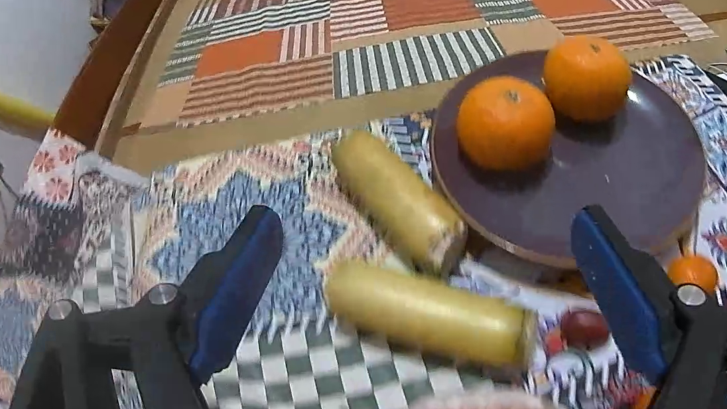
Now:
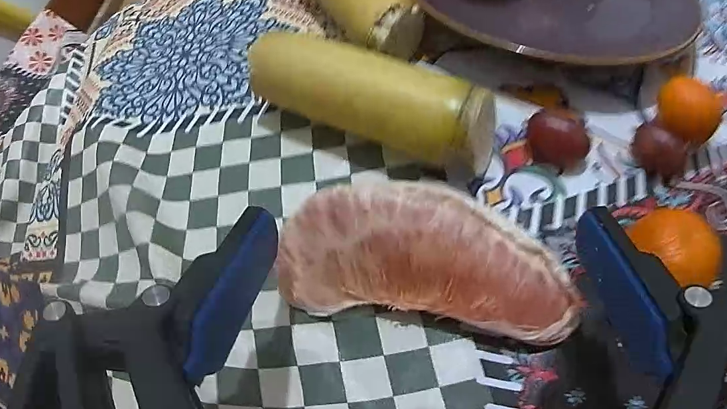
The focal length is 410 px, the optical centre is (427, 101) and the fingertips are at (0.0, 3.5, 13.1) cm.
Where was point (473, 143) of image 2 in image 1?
[527, 356]
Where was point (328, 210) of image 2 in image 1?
out of view
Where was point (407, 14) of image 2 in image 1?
[456, 237]
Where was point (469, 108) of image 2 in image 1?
[524, 336]
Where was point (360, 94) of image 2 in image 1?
[433, 331]
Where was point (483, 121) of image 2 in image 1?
[532, 334]
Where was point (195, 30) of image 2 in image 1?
[240, 221]
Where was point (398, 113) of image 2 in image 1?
[467, 342]
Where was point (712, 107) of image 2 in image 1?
[714, 270]
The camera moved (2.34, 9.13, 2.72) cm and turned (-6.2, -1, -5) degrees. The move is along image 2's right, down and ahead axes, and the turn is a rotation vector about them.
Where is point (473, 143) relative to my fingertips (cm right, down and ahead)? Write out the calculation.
Same point in image 1: (527, 356)
Lens distortion: too large to triangulate
Depth by eye: about 14.6 cm
Right of the camera = (x - centre x) * depth / focal length = (473 - 427) * 14.6 / 410 = 1.6 cm
Down from the camera = (y - centre y) * depth / focal length = (143 - 101) * 14.6 / 410 = 1.5 cm
Offset = (right, down, depth) - fingertips = (1.6, 1.5, 14.6) - (0.0, 3.5, 13.1) = (1.6, -2.0, 1.5) cm
Would closing now pinch that exact spot? no
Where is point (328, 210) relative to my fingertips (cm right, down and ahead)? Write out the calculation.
Same point in image 1: out of view, so can't triangulate
Depth by eye: about 12.9 cm
Right of the camera: about -3.3 cm
Down from the camera: about 3.6 cm
Offset = (right, down, depth) - fingertips = (-3.3, 3.6, 12.9) - (0.0, 3.5, 13.1) = (-3.3, 0.1, -0.2) cm
Would closing now pinch that exact spot? maybe
